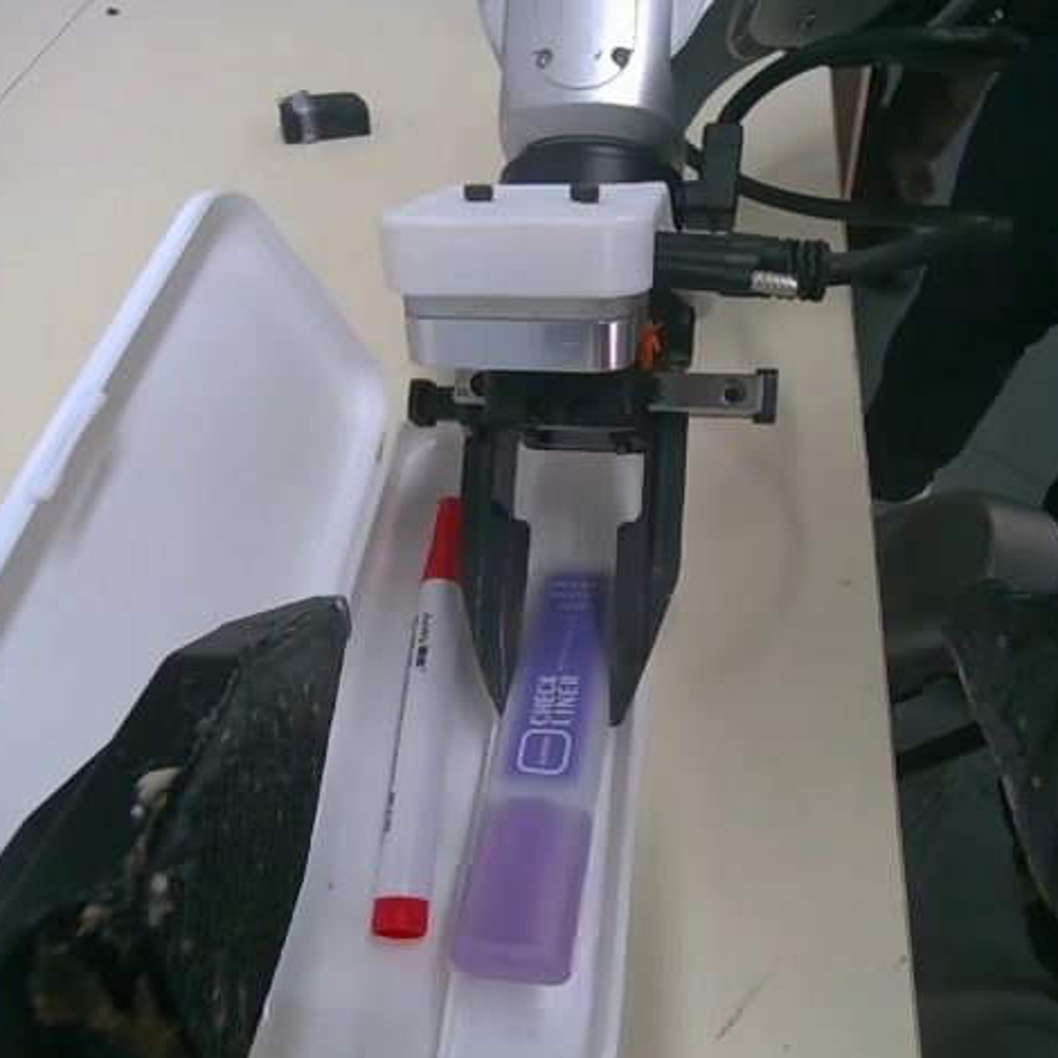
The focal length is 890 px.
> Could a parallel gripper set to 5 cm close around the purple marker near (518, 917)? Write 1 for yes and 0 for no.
1
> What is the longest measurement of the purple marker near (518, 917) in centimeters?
Approx. 10.3 cm
